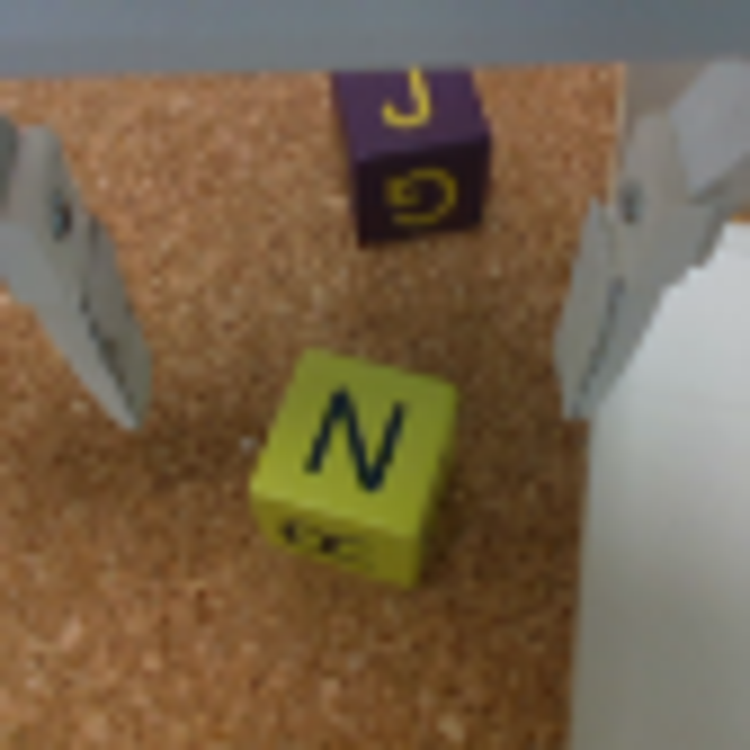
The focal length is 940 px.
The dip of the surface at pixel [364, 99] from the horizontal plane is 1°.
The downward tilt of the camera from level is 60°.
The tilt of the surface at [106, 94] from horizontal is 0°.
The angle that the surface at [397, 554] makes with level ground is 90°.
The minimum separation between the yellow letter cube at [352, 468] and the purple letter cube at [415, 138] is 53 mm.
